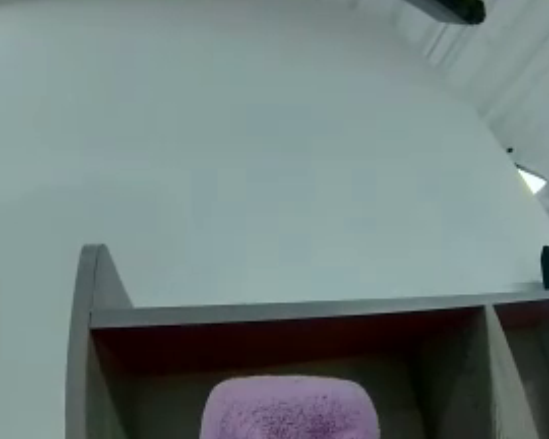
what's the gap in depth from the grey shelf @ (x=352, y=368) to pixel (x=541, y=78)
(in millimetres) A rough figure will do.
1381 millimetres.
What is the depth value of pixel (x=428, y=222), in millimetres? A rough figure will do.
494 millimetres.
In this picture, how far from the camera is pixel (x=245, y=413), in millimetres? A rough figure will do.
92 millimetres.
Give the 3D distance separating the grey shelf @ (x=352, y=368) and pixel (x=62, y=133). (in millimetres) A rough figure will do.
536 millimetres.
Estimate the distance from the camera to pixel (x=163, y=29). (in millimetres) A rough figure will do.
760 millimetres.
the depth at pixel (x=62, y=133), in millimetres? A rough figure will do.
448 millimetres.
If you measured from the camera, would pixel (x=423, y=293) or pixel (x=389, y=303) be closer?
Pixel (x=389, y=303).
